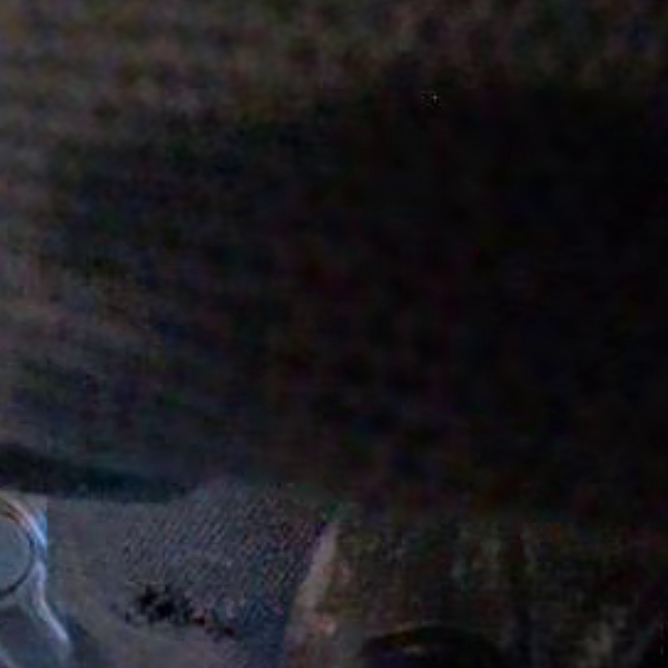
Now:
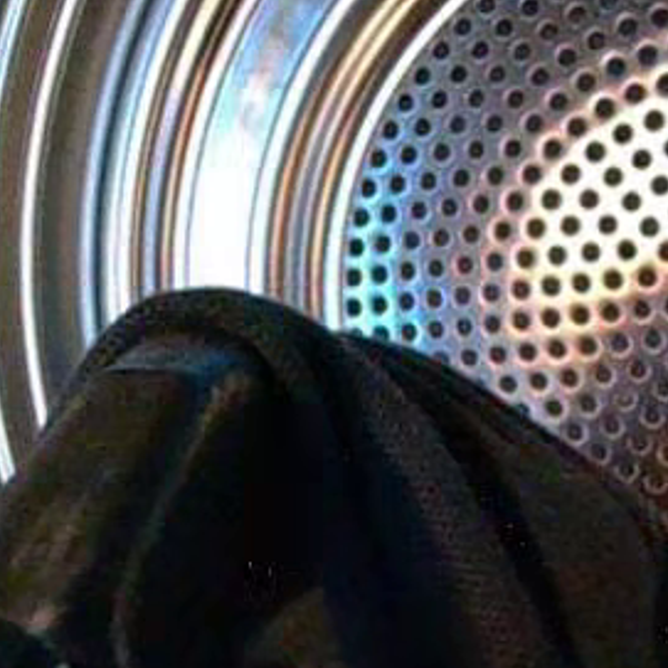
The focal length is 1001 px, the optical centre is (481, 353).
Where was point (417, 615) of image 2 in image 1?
moved
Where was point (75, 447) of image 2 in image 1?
on the gripper
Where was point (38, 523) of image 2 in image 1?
on the gripper
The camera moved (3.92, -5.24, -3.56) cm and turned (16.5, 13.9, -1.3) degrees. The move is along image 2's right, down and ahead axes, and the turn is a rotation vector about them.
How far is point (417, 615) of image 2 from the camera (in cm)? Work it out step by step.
In image 1: it moved, so can't triangulate
Depth ≈ 9.4 cm
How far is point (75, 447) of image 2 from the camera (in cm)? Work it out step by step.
In image 1: it moves with the camera, so can't triangulate
Depth ≈ 6.7 cm
